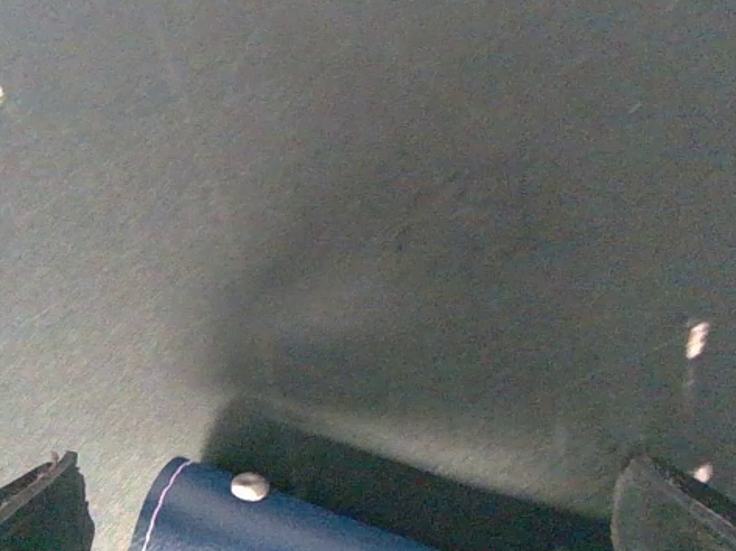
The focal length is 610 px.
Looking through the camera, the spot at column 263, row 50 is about 10.9 centimetres away.
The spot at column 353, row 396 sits 11.0 centimetres from the camera.
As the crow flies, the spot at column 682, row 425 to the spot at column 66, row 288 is 11.7 centimetres.
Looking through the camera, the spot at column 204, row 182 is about 11.4 centimetres away.
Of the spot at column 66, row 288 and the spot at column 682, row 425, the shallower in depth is the spot at column 682, row 425.
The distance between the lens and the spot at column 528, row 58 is 9.9 centimetres.
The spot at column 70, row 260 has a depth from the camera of 12.2 centimetres.
